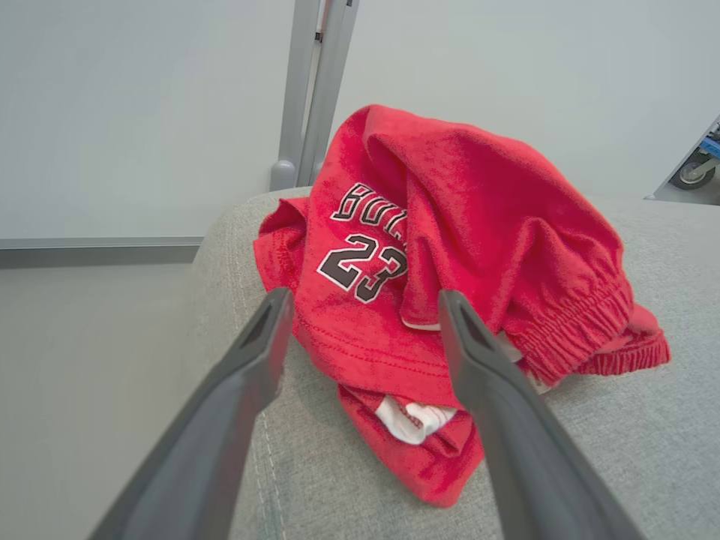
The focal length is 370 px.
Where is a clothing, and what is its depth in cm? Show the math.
Location: (472, 224)
Edge pixels: (316, 366), (578, 192)
Apparent span = √((578 − 316)² + (366 − 192)²) = 315 px
Physical span ≈ 12.5 cm
Depth = focal length × physical span ÷ apparent span = 370 × 12.5 ÷ 315 = 14.7 cm
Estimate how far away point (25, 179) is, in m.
0.496
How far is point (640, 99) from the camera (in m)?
0.722
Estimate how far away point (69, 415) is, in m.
0.460
